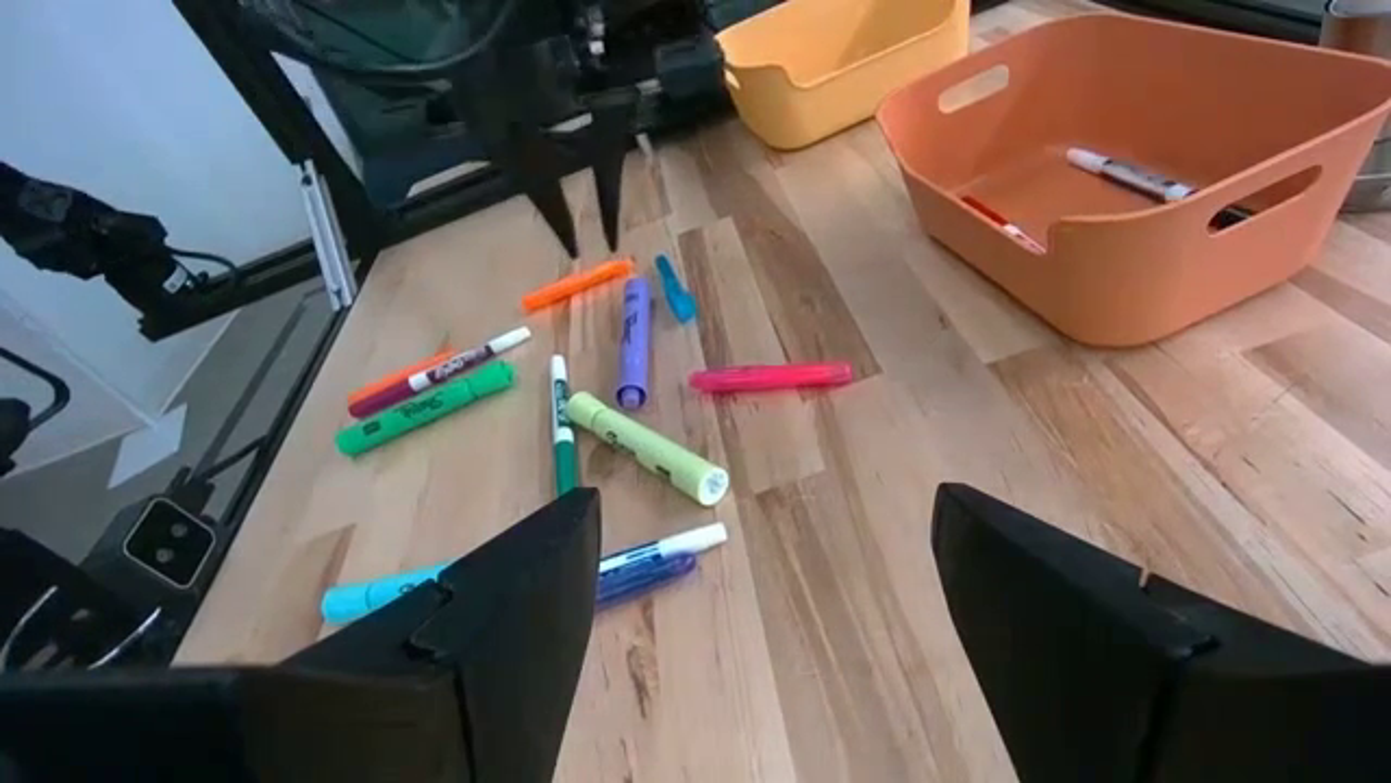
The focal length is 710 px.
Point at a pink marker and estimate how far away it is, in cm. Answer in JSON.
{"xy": [761, 377], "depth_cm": 37.3}
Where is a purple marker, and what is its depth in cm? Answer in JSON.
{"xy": [635, 292], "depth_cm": 47.1}
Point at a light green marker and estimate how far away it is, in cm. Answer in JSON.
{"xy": [698, 477], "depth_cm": 32.5}
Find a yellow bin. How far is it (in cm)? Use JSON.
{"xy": [813, 35], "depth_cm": 65.6}
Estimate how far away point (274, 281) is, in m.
0.767
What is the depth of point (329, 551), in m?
0.400
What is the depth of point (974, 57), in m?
0.408
